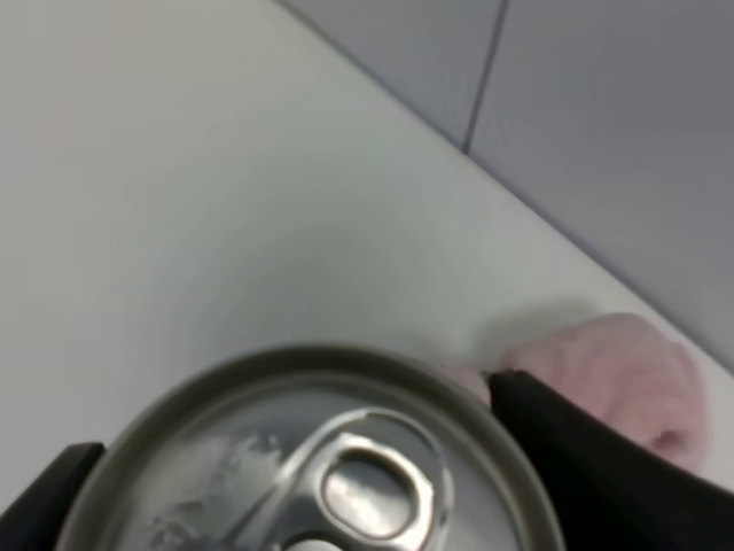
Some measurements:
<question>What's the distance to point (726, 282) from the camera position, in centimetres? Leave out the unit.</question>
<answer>34.1</answer>
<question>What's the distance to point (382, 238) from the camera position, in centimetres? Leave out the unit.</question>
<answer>44.3</answer>
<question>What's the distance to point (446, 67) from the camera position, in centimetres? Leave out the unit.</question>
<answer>42.3</answer>
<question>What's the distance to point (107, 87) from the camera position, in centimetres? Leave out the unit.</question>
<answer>49.7</answer>
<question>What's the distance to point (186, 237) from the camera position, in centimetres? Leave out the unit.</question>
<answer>43.2</answer>
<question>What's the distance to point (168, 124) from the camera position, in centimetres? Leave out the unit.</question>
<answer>48.3</answer>
